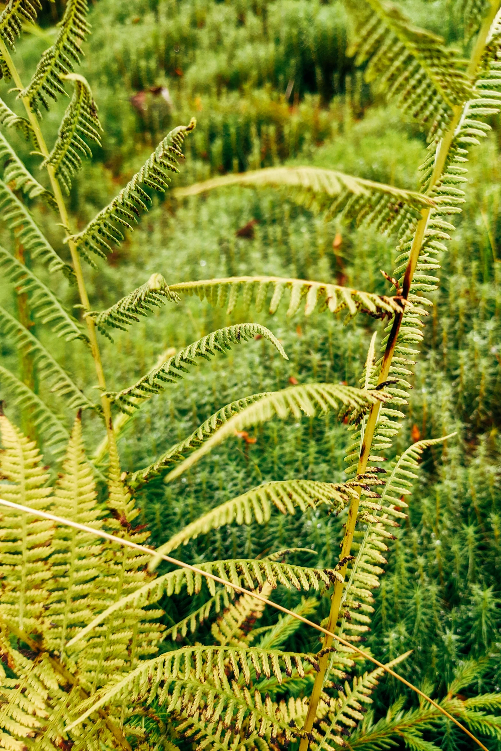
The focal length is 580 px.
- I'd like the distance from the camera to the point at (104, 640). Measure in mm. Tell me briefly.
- The distance from the camera to the point at (104, 640) is 275 mm.
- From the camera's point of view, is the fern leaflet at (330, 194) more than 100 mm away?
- yes
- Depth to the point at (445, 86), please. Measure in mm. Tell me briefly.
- Along the camera's viewing axis, the point at (445, 86) is 208 mm out.
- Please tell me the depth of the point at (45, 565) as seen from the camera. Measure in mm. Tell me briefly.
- The distance from the camera to the point at (45, 565) is 277 mm.
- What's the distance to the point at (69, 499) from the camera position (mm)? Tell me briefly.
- The camera sees the point at (69, 499) at a depth of 284 mm.
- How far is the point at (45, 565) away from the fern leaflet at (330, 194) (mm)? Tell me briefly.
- The point at (45, 565) and the fern leaflet at (330, 194) are 212 mm apart.
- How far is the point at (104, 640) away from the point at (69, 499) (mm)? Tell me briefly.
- The Euclidean distance from the point at (104, 640) to the point at (69, 499) measures 68 mm.
